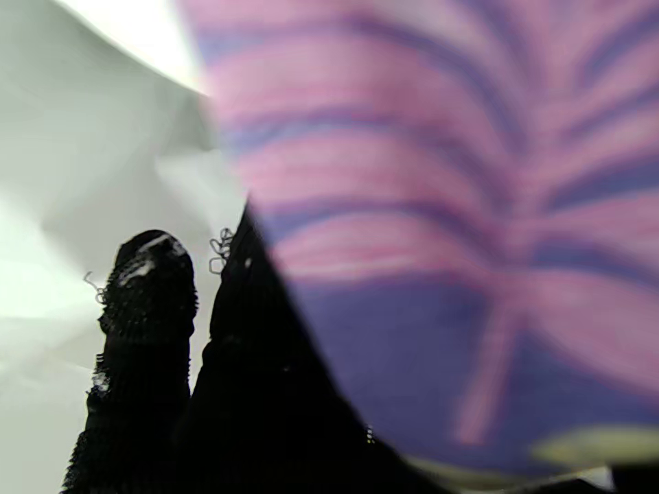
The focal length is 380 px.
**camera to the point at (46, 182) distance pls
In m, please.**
The distance between the lens and the point at (46, 182) is 0.470 m.

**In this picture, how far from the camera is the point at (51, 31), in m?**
In this image, the depth of the point at (51, 31) is roughly 0.435 m.

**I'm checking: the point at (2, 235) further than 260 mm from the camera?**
Yep

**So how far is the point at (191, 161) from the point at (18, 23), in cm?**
As the crow flies, the point at (191, 161) to the point at (18, 23) is 31.8 cm.

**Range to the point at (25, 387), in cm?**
The point at (25, 387) appears at a camera distance of 55.9 cm.

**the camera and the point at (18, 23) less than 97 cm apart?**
Yep

